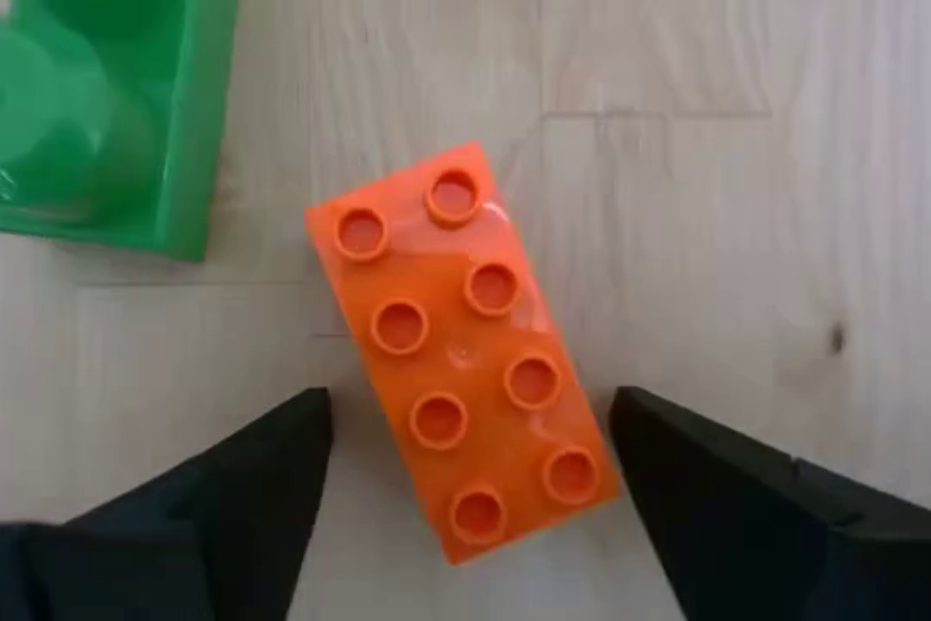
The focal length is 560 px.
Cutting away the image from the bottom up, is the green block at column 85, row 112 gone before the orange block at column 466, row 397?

No.

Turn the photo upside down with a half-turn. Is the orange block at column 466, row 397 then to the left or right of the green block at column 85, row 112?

Left.

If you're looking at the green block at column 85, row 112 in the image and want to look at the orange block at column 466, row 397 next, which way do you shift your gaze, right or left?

Right.

